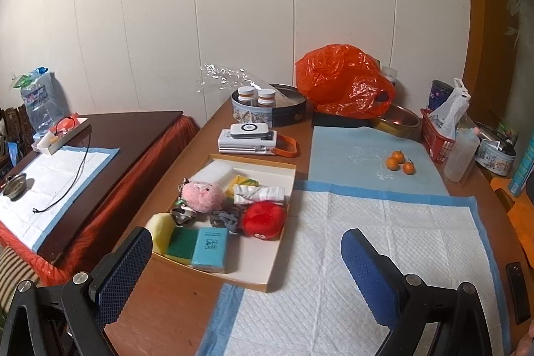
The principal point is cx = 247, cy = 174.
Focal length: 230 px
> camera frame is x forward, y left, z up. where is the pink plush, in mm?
(386, 76, -47)
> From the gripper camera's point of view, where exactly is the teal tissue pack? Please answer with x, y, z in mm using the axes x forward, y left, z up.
(335, 54, -129)
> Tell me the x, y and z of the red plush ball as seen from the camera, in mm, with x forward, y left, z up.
(362, -27, -83)
